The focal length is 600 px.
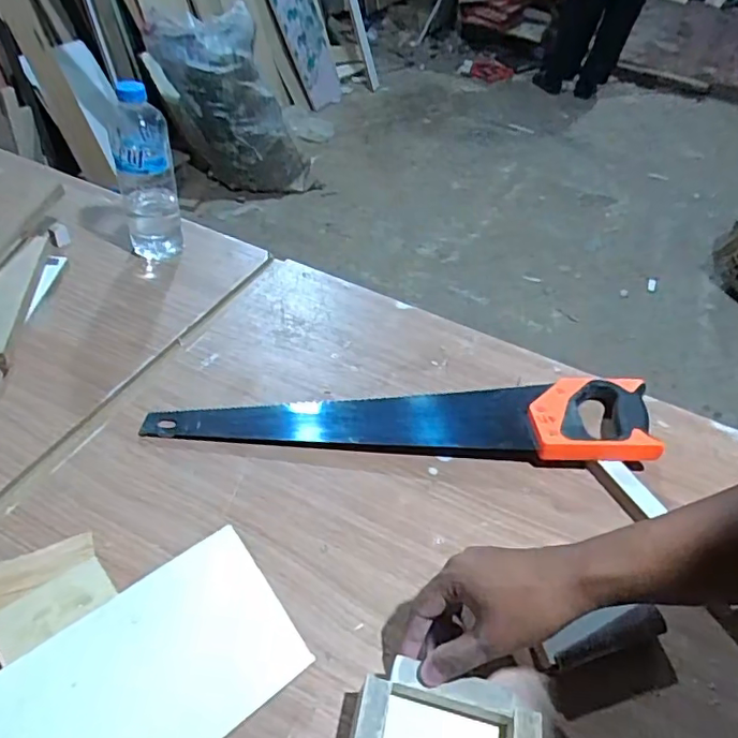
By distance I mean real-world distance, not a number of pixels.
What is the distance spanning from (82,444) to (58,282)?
0.262 metres

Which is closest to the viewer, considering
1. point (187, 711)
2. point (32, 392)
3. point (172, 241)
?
point (187, 711)

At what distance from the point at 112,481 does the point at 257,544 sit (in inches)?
5.89

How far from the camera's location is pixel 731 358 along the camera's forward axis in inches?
77.40

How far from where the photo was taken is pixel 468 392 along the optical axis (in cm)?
66.8

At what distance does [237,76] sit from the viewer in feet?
7.599

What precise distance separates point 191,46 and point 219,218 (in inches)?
25.33

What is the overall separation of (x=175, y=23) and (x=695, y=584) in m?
2.571

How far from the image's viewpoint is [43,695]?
380mm

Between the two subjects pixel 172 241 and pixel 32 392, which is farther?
pixel 172 241

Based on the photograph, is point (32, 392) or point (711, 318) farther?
point (711, 318)

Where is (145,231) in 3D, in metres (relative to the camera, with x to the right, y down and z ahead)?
(-0.296, -0.182, 0.789)

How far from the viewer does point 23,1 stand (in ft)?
7.439

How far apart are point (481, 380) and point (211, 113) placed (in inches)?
80.55

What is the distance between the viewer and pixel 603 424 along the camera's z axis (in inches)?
26.11

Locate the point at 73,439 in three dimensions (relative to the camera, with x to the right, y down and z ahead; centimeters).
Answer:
(-28.6, 6.8, 57.7)

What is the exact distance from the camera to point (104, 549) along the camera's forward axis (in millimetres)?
501

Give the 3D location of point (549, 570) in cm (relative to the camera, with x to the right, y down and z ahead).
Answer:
(11.8, 13.2, 39.0)

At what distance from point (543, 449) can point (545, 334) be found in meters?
1.514

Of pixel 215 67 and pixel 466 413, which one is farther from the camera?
pixel 215 67

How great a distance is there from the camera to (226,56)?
2.269 m

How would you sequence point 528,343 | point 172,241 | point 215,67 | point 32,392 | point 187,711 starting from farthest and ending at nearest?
point 215,67 > point 528,343 > point 172,241 > point 32,392 > point 187,711

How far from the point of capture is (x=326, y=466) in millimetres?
580
